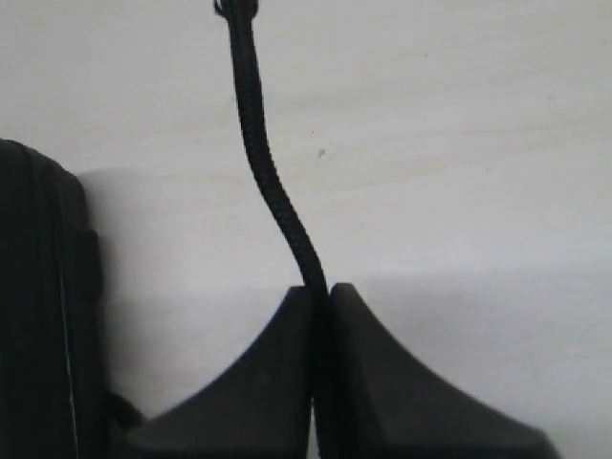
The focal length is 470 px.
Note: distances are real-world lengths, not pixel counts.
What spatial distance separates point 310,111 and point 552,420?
15.4cm

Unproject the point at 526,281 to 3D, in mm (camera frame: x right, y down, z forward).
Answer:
(84, 27, 181)

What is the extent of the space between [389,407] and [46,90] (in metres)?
0.25

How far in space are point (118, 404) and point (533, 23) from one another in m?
0.24

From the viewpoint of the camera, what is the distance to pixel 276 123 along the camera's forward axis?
217 mm

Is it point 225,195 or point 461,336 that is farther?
point 225,195

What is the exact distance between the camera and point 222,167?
0.713ft

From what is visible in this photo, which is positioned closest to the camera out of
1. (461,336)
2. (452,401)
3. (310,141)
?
(452,401)

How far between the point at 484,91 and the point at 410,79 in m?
0.03

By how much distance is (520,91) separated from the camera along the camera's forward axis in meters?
0.20

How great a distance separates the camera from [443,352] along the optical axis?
0.18 m

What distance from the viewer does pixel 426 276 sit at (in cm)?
18.8

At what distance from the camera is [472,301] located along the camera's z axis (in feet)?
0.60

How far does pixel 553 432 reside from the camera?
6.60 inches

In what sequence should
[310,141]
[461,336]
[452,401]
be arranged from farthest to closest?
[310,141]
[461,336]
[452,401]

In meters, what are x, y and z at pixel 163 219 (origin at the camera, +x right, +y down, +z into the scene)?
(-0.065, 0.004, 0.216)

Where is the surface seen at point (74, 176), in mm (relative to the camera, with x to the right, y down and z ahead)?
(-105, -16, 216)

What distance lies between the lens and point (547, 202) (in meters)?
0.19

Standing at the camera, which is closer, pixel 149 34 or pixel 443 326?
pixel 443 326

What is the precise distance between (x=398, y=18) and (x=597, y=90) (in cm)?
8.9

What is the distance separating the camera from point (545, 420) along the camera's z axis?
0.17 metres

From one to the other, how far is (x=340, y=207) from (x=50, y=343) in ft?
0.40

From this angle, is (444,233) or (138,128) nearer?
(444,233)
